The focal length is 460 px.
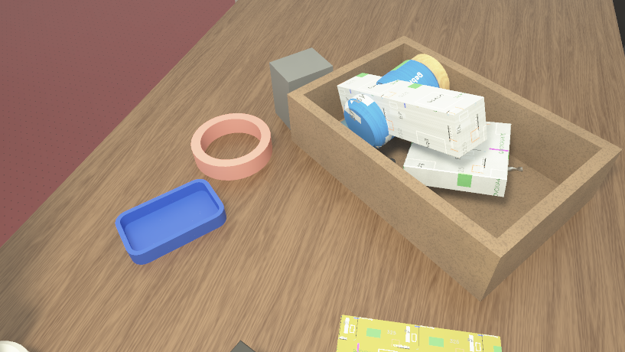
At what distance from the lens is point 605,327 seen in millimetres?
413

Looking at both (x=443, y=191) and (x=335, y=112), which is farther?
(x=335, y=112)

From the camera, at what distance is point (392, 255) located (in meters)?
0.474

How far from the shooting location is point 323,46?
29.83 inches

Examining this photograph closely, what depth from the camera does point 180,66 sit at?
73.3 cm

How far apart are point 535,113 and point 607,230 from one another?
144 millimetres

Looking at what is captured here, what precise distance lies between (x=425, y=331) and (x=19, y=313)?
1.269ft

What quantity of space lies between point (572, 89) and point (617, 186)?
7.36 inches

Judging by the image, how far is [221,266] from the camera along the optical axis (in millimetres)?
473

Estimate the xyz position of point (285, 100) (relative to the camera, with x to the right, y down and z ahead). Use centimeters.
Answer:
(-3.4, -9.7, 58.6)

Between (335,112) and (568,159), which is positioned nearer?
(568,159)

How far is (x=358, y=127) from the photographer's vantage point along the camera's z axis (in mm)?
513

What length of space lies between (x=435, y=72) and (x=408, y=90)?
0.209 ft

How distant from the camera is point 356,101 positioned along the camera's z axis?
1.619ft

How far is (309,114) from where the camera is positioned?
52.7 cm

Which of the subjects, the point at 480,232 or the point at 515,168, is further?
the point at 515,168

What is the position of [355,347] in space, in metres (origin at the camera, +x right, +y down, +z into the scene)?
(0.037, 0.149, 0.401)
